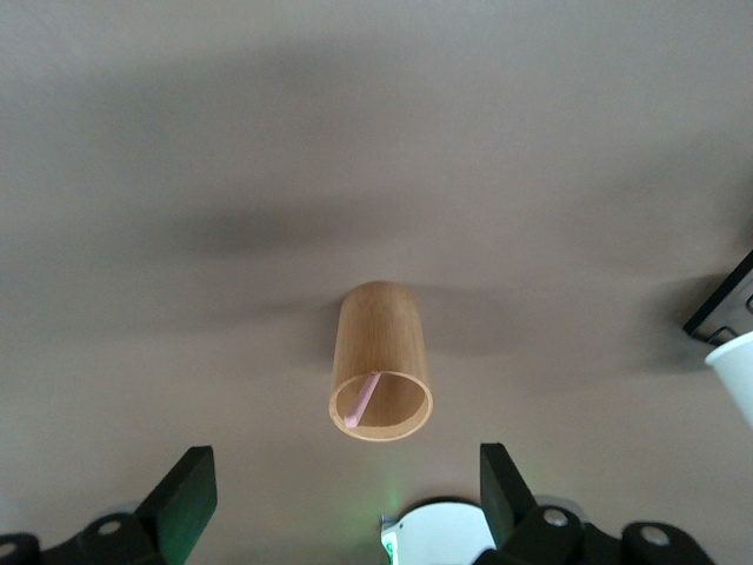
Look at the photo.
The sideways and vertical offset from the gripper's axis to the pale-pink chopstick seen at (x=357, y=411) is 0.6 centimeters to the left and 7.4 centimeters down.
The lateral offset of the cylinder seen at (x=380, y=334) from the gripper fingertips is 1.4 centimeters to the right.
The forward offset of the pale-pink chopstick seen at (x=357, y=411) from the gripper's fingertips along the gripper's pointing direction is 21.7 centimeters.
